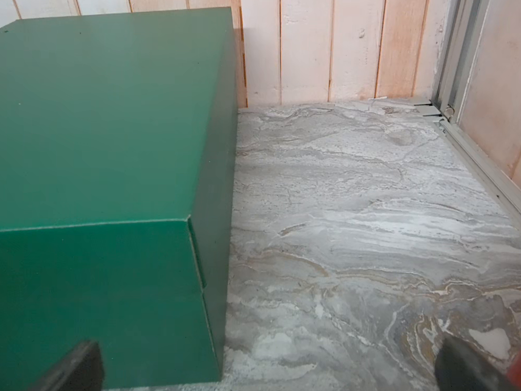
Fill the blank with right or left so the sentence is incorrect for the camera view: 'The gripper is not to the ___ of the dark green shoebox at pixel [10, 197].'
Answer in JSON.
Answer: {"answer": "right"}
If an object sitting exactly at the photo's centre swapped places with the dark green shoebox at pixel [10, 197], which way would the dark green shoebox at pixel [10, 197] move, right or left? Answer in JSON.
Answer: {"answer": "right"}
